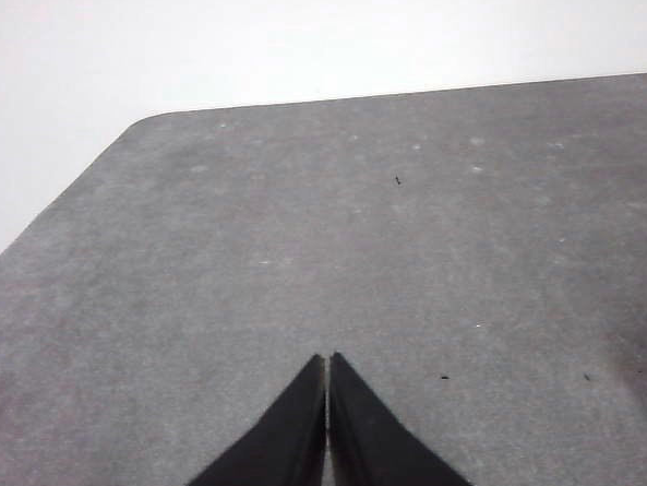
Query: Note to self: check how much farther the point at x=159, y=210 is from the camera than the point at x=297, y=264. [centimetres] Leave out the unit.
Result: 9.6
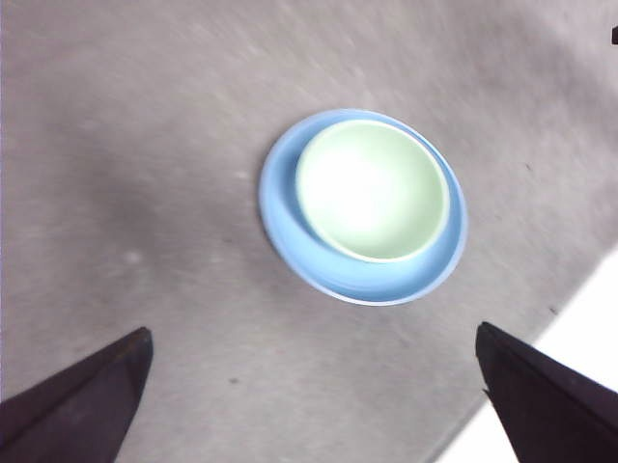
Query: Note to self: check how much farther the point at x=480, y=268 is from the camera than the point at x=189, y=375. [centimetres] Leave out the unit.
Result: 9.0
